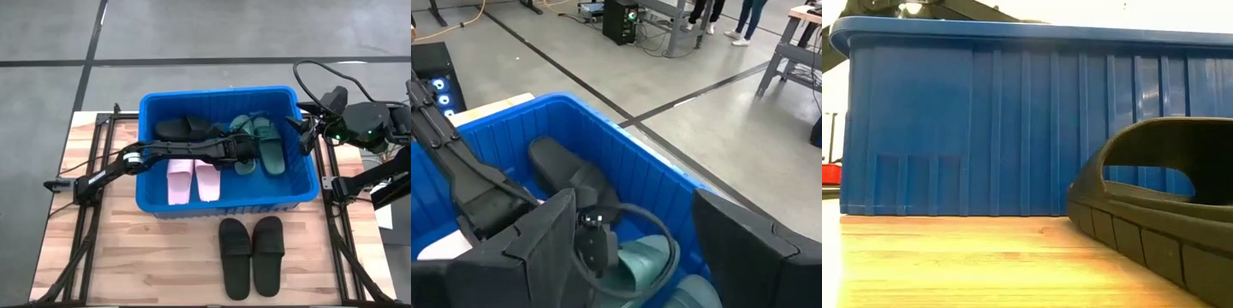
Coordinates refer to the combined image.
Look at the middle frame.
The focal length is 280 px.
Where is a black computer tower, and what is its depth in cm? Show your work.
Pixel: (620, 20)
Opposite edges: (602, 20), (638, 23)
Size in the image = √((638 − 602)² + (23 − 20)²) = 36 px
Actual size ≈ 47.9 cm
Depth = focal length × actual size / size in the image = 280 × 47.9 / 36 = 372.6 cm
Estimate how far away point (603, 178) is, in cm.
60.2
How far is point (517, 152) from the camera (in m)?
0.618
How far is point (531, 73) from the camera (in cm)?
291.0
